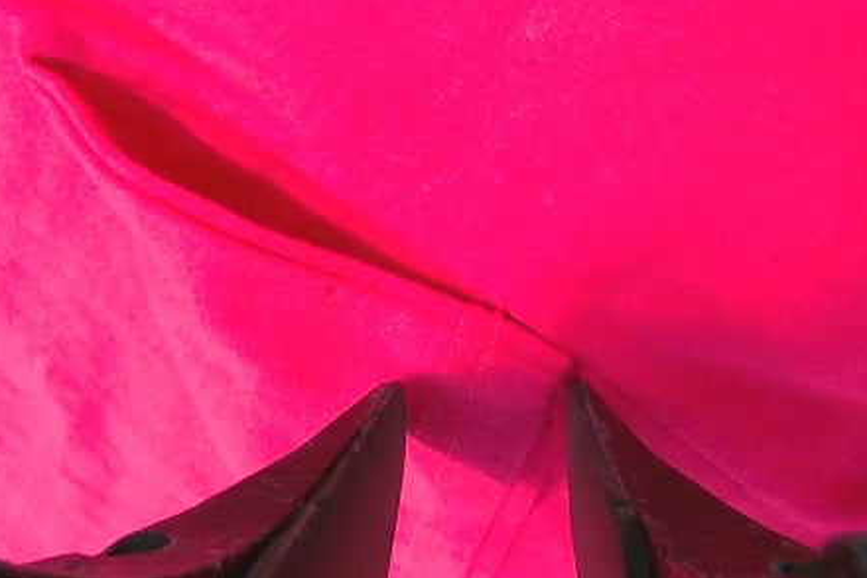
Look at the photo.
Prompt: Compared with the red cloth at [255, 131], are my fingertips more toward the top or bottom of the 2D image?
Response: Bottom

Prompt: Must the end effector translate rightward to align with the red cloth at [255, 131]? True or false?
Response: False

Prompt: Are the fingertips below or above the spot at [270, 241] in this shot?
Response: Below

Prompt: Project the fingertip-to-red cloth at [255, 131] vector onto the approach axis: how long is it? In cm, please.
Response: 3.1

